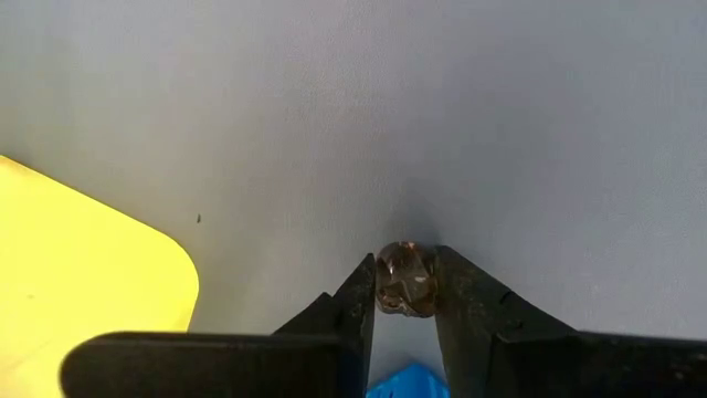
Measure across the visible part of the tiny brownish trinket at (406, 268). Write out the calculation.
Real size ≈ 2.1 cm
Edges: (406, 241), (406, 315)
Apparent size = 315 - 241 = 74 px
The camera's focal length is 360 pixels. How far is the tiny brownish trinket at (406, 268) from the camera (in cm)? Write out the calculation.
Distance = focal length × real size / apparent size = 360 × 2.1 / 74 = 10.2 cm
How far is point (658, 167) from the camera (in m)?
0.092
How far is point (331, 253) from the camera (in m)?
0.118
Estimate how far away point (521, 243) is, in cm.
10.6
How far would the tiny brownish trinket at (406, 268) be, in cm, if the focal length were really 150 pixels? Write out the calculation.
Distance = focal length × real size / apparent size = 150 × 2.1 / 74 = 4.3 cm
